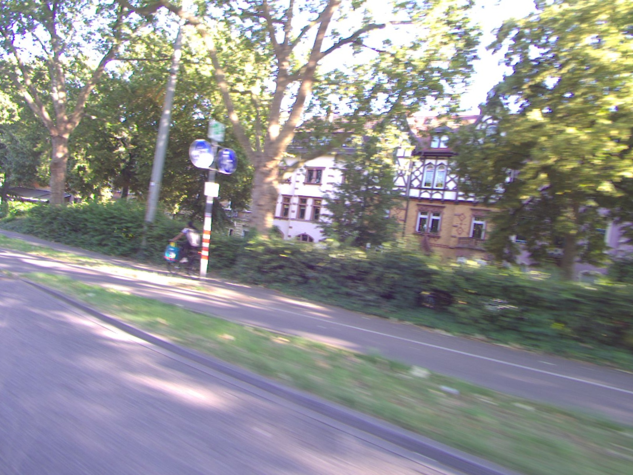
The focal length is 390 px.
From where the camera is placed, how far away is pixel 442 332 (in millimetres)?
7901

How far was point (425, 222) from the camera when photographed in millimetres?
35399

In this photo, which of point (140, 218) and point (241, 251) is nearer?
point (241, 251)

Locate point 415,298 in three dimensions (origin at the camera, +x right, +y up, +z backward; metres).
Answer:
(2.23, -1.33, -8.73)

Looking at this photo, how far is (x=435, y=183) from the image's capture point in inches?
1328

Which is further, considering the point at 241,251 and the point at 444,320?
the point at 241,251

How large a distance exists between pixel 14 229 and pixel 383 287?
20015 millimetres

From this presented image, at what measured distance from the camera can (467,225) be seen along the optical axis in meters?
32.0

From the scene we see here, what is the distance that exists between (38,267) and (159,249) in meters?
4.18

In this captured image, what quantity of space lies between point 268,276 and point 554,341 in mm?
6835

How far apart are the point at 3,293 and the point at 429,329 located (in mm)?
7905

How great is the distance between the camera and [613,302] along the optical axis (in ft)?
22.9

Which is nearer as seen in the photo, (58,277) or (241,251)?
(58,277)

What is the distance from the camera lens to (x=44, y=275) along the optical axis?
8.40 metres

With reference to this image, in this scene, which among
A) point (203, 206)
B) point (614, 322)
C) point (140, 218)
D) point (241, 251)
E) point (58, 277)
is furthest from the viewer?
point (203, 206)

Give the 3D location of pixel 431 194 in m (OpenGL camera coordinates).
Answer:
(9.94, 3.58, -33.80)

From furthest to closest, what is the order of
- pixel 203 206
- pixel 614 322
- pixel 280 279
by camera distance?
1. pixel 203 206
2. pixel 280 279
3. pixel 614 322

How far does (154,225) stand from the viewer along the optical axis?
1393 cm

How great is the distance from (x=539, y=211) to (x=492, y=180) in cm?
562

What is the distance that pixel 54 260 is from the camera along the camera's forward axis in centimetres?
1145

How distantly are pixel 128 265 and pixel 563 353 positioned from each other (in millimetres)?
11970

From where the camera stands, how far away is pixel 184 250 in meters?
11.0

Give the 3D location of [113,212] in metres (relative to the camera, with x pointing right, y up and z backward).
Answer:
(-7.77, 0.92, -15.07)
